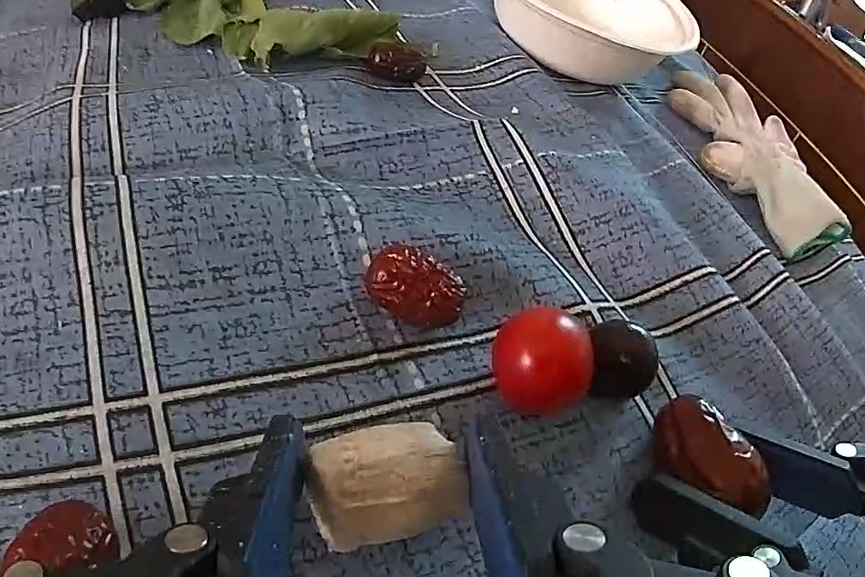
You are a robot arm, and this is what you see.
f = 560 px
Looking at this photo directly, which side of the picture is the dark round fruit at column 626, row 356 on, left or right?
Answer: right
To correct an aim that landed on the dark round fruit at column 626, row 356 when the wrinkled red date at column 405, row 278 was the target, which way in the image should it move, right or left?
Answer: left
